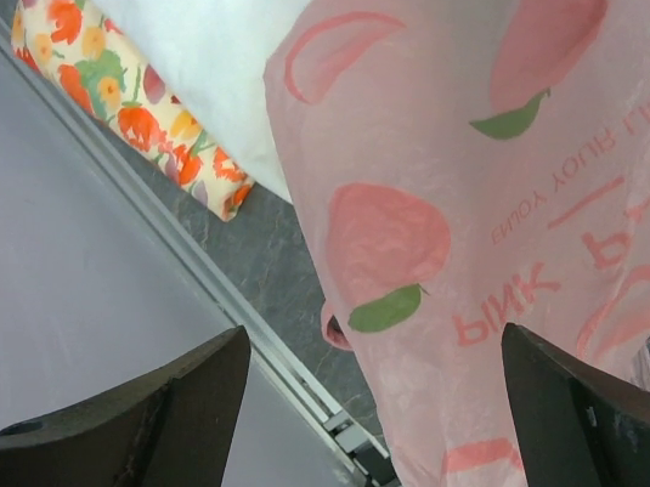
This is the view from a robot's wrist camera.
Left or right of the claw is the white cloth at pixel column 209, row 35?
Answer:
left
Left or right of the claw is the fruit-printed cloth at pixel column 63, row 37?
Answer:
left
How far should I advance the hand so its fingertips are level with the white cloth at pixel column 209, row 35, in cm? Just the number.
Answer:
27.8
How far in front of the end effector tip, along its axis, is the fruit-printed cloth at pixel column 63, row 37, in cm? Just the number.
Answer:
33.5
